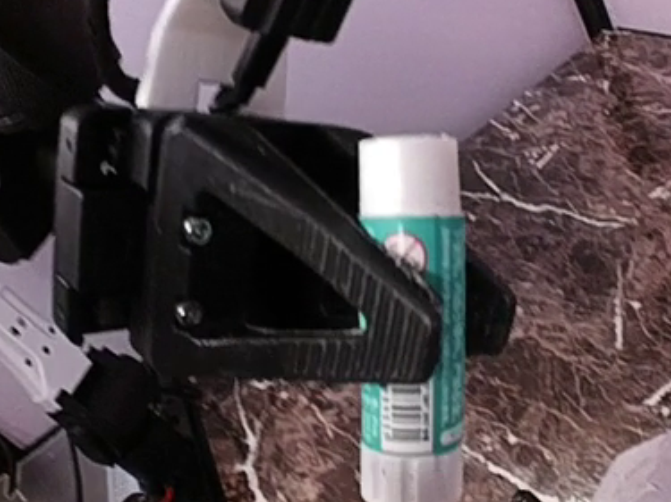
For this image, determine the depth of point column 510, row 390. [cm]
44.0 cm.
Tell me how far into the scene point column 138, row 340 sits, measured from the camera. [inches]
6.2 in.
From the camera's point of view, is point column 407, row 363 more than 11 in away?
No.
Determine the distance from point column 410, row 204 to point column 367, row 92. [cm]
60.9 cm.
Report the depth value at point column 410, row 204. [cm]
12.1 cm.
